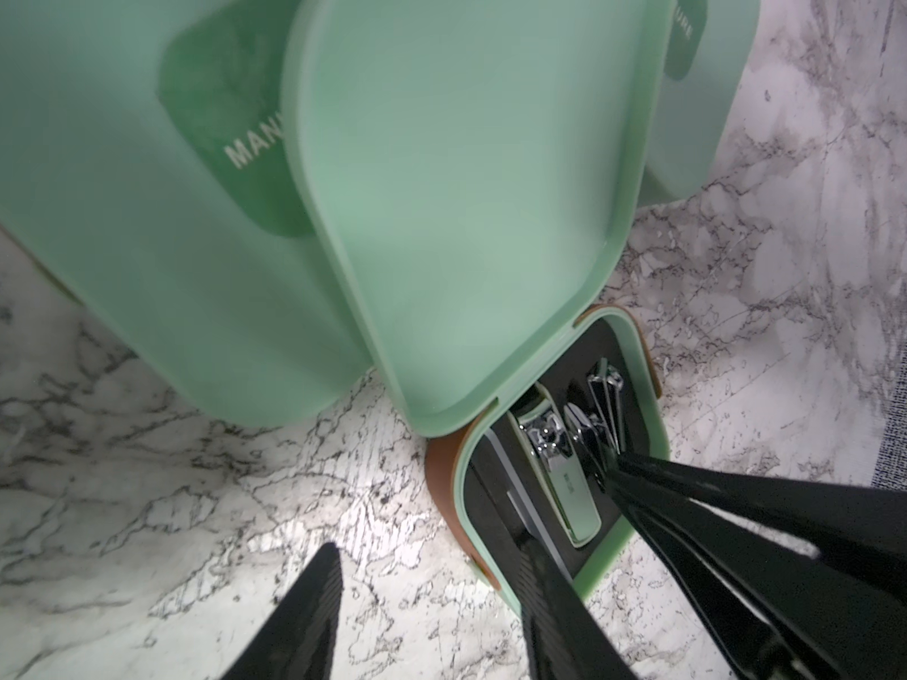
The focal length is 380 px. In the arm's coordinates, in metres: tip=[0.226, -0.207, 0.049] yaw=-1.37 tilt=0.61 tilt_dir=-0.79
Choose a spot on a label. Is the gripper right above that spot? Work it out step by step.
Label: at (220, 67)
Spot straight below the gripper: (363, 490)
Offset right in the picture ≈ -0.036 m
Offset up in the picture ≈ 0.103 m
Picture right, in the arm's axes = (cos(yaw), sin(yaw)) = (cos(-1.37), sin(-1.37)) = (0.199, -0.980)
Picture up, in the arm's axes = (-sin(yaw), cos(yaw)) = (0.980, 0.199)
Move = offset right · picture right + offset up · picture up = -0.036 · (0.199, -0.980) + 0.103 · (0.980, 0.199) = (0.094, 0.056) m
Target = tip + move = (0.226, -0.207) + (0.094, 0.056) = (0.320, -0.151) m
Length of the move = √(0.094² + 0.056²) = 0.109 m
Lined up (within 0.02 m)? 0.109 ≥ 0.02, so no
